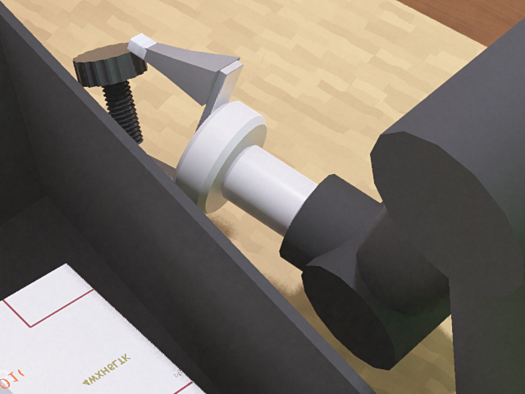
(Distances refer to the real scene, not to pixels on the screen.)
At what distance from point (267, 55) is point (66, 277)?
32.9cm

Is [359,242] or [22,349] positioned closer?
[22,349]

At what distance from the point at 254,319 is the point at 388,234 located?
96 millimetres

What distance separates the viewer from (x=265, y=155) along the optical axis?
82.6cm

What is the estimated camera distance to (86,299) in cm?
76.0

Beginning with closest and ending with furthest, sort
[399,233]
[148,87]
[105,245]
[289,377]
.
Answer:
[399,233] < [289,377] < [105,245] < [148,87]

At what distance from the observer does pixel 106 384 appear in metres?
0.716

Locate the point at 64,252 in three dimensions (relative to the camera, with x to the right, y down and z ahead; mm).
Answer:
(-145, 41, 930)

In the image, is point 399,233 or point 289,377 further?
point 289,377

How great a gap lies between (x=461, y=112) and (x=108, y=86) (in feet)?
1.321

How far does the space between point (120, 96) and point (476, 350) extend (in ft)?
1.151

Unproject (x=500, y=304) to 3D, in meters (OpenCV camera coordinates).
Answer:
(0.105, 0.047, 0.562)

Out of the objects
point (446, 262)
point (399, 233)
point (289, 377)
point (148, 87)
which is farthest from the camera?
point (148, 87)

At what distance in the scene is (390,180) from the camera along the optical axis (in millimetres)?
532

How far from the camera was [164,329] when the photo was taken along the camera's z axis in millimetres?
895

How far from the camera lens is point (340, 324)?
811 millimetres

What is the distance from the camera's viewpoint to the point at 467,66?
20.82 inches

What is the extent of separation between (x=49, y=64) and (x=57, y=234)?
0.720 feet

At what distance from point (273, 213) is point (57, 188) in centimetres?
18.6

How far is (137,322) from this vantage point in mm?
898

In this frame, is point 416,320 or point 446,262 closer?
point 446,262

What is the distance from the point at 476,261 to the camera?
20.37 inches

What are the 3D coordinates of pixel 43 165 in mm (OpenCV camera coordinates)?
(-156, -23, 906)
